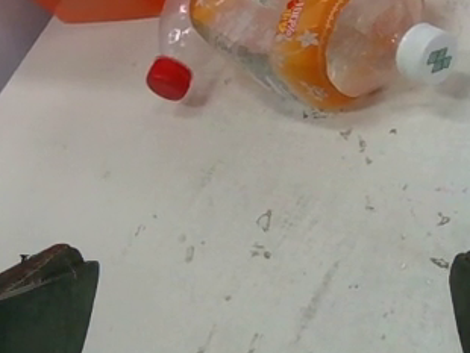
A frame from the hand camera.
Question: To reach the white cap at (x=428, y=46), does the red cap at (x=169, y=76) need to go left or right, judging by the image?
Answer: Right

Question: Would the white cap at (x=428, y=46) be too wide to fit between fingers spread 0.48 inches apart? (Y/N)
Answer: Y

